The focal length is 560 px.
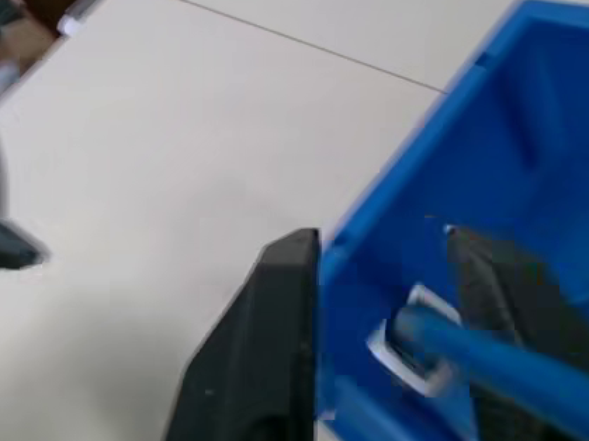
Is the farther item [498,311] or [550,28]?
[550,28]

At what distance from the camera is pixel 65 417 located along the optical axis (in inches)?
13.59

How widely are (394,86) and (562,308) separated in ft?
0.96

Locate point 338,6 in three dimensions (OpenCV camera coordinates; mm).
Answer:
(34, -166, 419)

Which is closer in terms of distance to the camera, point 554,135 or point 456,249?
point 456,249

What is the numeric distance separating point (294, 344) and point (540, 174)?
204 mm

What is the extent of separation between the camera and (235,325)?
2.86 inches

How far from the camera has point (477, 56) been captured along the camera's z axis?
0.20 meters

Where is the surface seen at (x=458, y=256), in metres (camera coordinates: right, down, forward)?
(0.026, 0.006, 0.086)

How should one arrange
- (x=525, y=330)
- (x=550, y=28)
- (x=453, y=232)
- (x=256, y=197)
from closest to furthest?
(x=525, y=330)
(x=453, y=232)
(x=550, y=28)
(x=256, y=197)

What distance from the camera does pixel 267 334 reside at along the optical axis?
69 mm

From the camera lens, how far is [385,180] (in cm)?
19.7

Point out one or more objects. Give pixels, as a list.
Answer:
- coupler (408, 336)
- cable (561, 407)

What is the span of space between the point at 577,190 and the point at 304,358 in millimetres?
204

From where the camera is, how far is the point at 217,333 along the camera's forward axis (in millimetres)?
72

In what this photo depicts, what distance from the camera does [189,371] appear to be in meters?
0.07

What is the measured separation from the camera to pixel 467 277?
0.266 feet

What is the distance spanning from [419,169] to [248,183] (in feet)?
0.62
